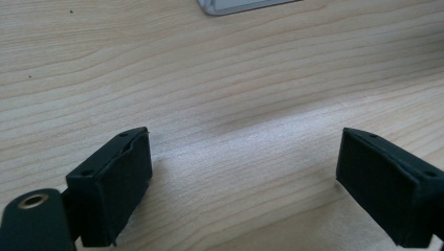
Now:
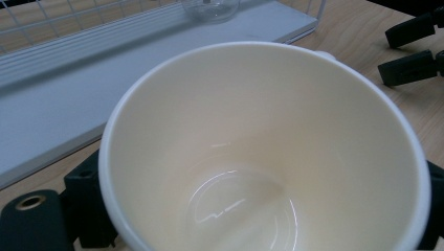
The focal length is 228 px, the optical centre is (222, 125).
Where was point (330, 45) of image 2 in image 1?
out of view
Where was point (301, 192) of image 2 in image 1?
out of view
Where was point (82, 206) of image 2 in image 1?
on the gripper
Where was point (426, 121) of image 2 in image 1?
out of view
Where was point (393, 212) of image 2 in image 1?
out of view
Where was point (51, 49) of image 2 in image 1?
out of view
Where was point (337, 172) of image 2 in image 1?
out of view
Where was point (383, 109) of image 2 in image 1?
out of view
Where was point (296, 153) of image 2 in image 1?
out of view
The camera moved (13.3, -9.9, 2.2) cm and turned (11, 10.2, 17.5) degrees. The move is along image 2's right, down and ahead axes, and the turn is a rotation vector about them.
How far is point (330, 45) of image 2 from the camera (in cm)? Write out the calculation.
Same point in image 1: out of view, so can't triangulate
Depth by eye ≈ 27.5 cm
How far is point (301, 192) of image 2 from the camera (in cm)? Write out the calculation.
Same point in image 1: out of view, so can't triangulate
Depth by eye ≈ 11.6 cm
